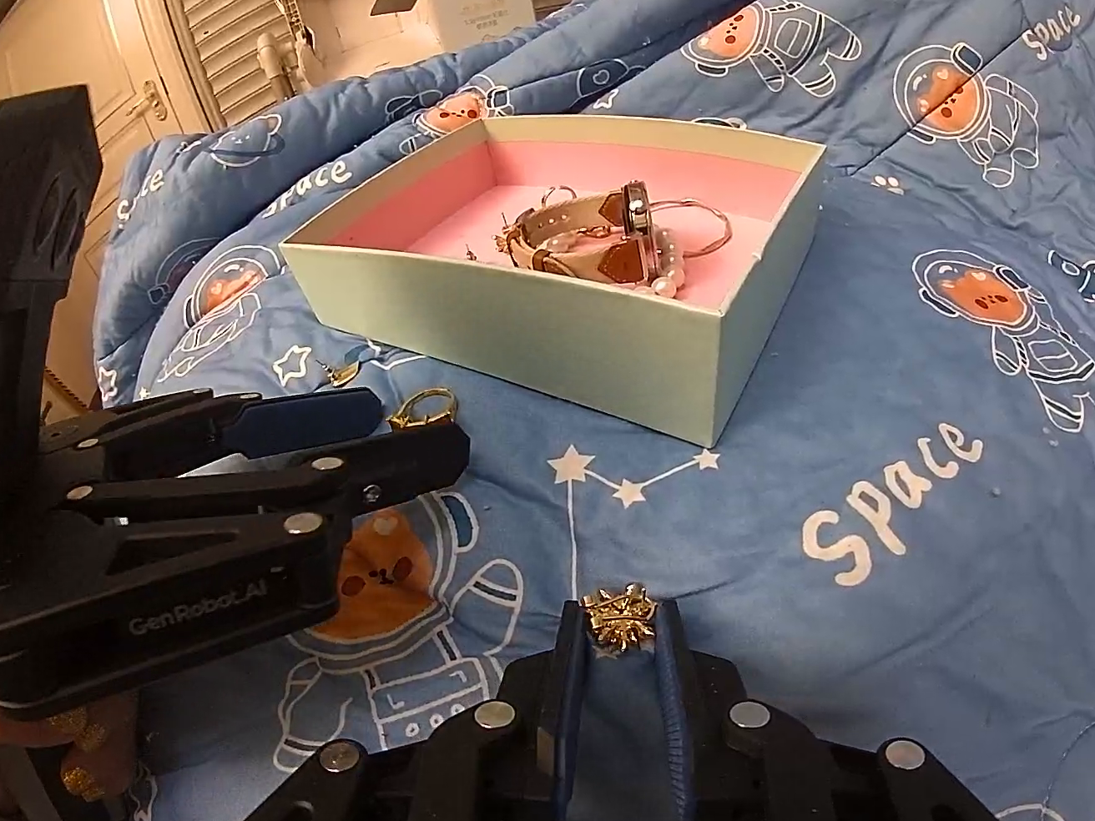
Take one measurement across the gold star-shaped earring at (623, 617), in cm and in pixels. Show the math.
Real span ≈ 1.4 cm
Edge pixels: (615, 593), (633, 647)
Span in the image = √((633 − 615)² + (647 − 593)²) = 57 px
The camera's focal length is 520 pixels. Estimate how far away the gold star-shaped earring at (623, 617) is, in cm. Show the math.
Distance = focal length × real span / span in the image = 520 × 1.4 / 57 = 12.8 cm
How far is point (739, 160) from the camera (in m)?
0.203
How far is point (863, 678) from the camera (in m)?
0.105
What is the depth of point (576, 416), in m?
0.160
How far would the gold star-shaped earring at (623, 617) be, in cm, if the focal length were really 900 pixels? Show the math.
Distance = focal length × real span / span in the image = 900 × 1.4 / 57 = 22.1 cm
